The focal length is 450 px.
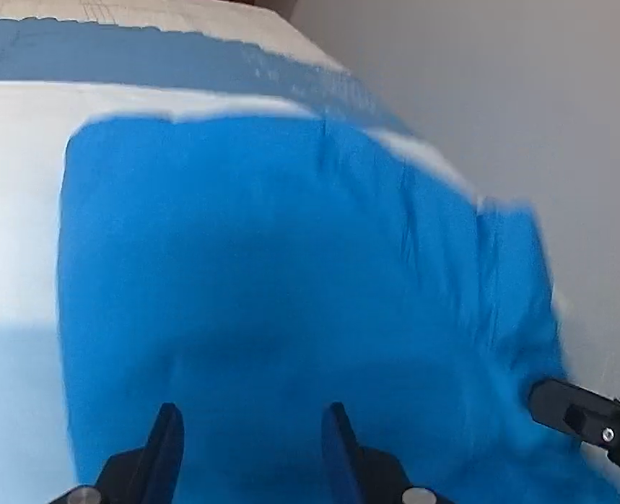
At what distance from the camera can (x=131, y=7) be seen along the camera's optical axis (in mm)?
750

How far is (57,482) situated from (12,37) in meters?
0.602

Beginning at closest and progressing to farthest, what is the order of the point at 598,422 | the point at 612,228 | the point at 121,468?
the point at 121,468
the point at 598,422
the point at 612,228

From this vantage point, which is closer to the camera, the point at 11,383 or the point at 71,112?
the point at 11,383

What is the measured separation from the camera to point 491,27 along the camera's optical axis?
1091 mm

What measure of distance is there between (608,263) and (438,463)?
3.072 feet

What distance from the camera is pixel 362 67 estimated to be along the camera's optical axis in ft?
5.378

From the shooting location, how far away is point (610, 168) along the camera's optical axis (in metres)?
0.830

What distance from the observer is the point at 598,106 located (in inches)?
33.05

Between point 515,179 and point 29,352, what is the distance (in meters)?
1.169

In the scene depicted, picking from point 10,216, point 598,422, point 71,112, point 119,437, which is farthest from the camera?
point 71,112

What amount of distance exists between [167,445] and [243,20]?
1051 millimetres

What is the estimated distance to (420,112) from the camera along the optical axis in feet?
4.574

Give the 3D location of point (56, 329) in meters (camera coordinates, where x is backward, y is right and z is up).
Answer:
(-0.184, -0.120, -0.035)

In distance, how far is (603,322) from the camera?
2.810 ft

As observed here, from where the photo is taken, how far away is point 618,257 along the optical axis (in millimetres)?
825

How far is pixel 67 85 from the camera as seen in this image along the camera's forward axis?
1.280 ft

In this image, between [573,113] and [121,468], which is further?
[573,113]

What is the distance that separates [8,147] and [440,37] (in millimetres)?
1339

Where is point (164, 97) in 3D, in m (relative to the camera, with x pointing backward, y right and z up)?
(-0.437, -0.148, 0.169)

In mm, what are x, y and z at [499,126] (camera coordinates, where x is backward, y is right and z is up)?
(-1120, 528, 357)

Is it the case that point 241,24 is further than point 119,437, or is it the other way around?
point 241,24

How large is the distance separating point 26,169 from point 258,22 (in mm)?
895
